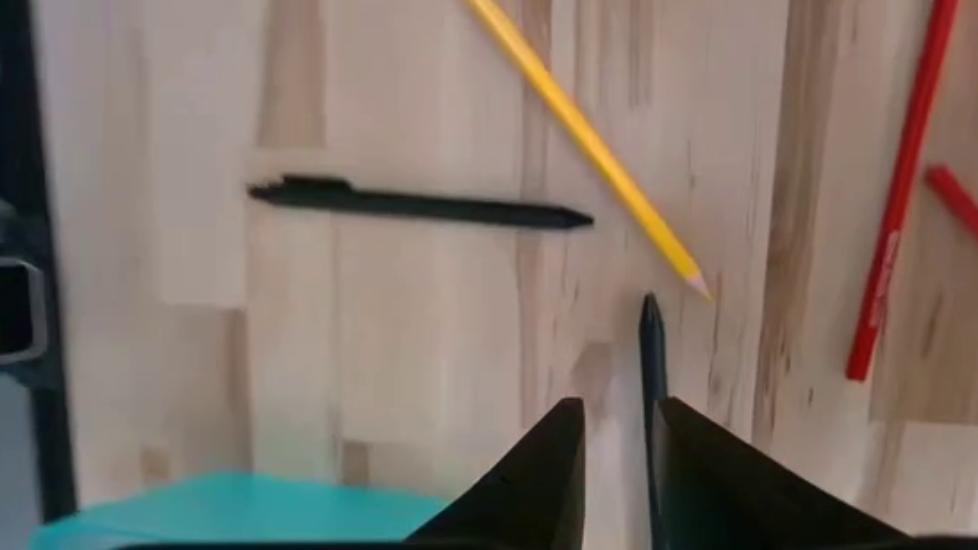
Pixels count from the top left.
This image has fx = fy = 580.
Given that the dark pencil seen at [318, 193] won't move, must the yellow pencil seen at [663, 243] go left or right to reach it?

left

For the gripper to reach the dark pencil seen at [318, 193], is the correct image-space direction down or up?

up

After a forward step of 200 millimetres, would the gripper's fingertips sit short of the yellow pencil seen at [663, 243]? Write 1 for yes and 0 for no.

0

